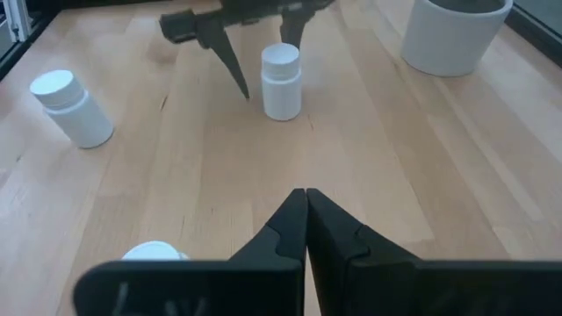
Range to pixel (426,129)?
Around 28.9cm.

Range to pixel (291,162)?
Around 26.9cm.

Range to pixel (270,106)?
Around 29.4cm.

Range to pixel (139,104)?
Around 33.1cm.

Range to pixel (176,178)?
Around 26.4cm.

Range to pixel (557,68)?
Around 34.1cm.

